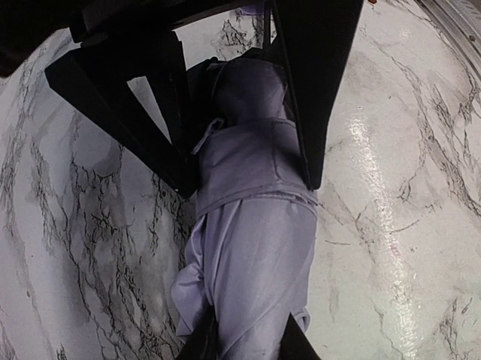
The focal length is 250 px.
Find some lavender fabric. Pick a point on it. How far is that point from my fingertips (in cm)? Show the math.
Where the fingertips would meet: pixel (247, 316), depth ~ 9.3 cm
Lavender fabric: pixel (249, 251), depth ~ 7.6 cm
Forward = object depth - fingertip depth = 7.6 - 9.3 = -1.7 cm
Right of the fingertips ~ 0.0 cm
Down from the fingertips ~ -3.3 cm
Total distance = sqrt(forward**2 + right**2 + down**2) = sqrt((-1.7)**2 + 0.0**2 + (-3.3)**2) = 3.7 cm
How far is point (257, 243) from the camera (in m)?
0.076
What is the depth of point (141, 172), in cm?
16.2
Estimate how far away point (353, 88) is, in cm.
16.0
